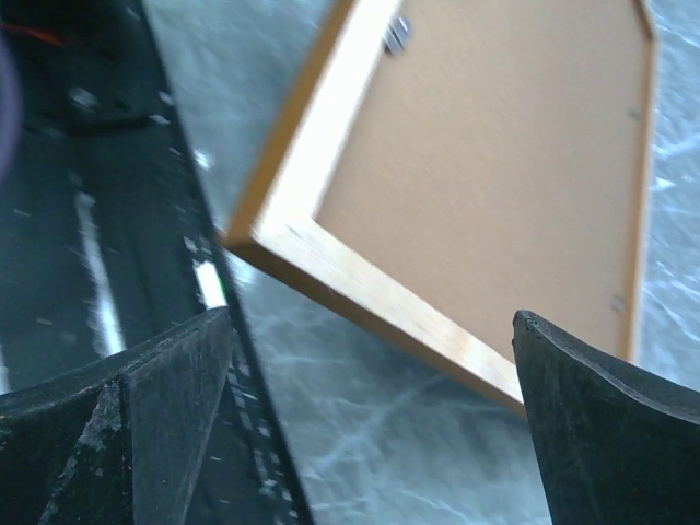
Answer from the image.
Operator: what depth is the surface at <494, 126> at
In centimetres, please.
Robot: 25.9
Operator: The surface at <208, 352> is less than 26cm from camera, true?
Robot: Yes.
Operator: Can you estimate how far the surface at <208, 352> is from the surface at <171, 74> (centimetres)?
Robot: 27.7
Operator: So how far away from us is the surface at <171, 74> in this picture (centimetres)?
Robot: 34.4
Operator: Determine the additional camera distance of the surface at <435, 142> over the surface at <382, 264>. In centimetres, please.
Robot: 3.4
